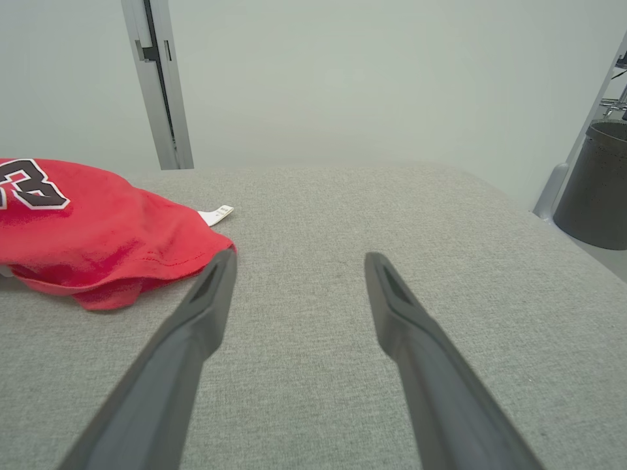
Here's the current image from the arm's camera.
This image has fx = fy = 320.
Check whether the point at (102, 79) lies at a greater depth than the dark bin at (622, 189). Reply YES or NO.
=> NO
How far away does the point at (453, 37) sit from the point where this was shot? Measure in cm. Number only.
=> 67.6
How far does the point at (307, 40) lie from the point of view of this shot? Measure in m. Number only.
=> 0.629
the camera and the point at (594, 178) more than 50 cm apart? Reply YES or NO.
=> YES
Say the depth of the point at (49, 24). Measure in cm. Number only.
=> 52.8
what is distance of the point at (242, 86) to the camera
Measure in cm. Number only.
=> 65.3
